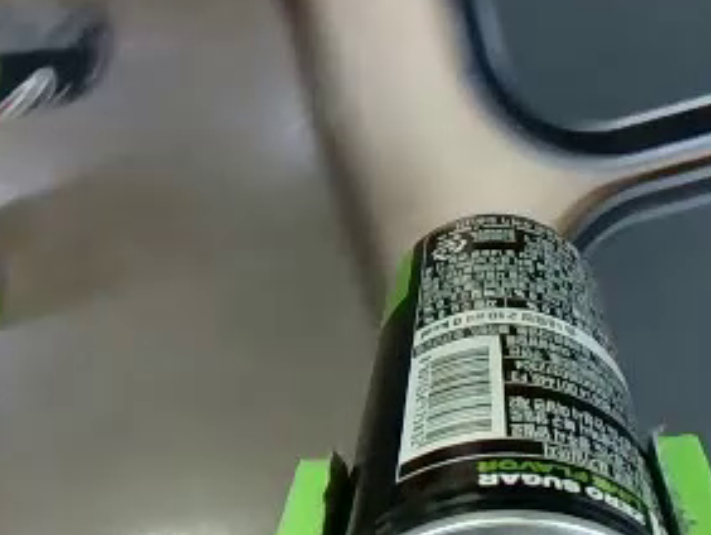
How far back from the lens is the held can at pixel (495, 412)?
Depth: 13.0 centimeters.

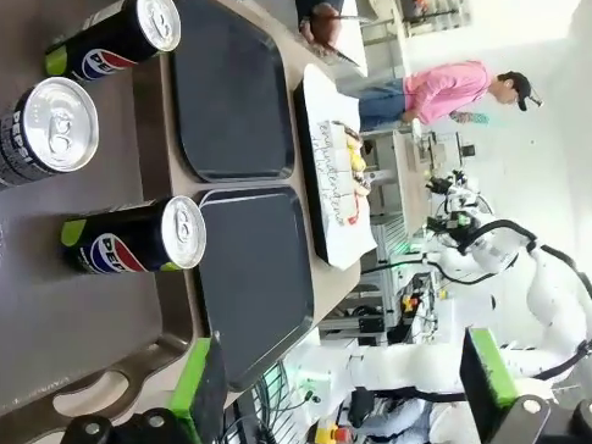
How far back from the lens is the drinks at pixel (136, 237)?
Depth: 28.9 centimeters.

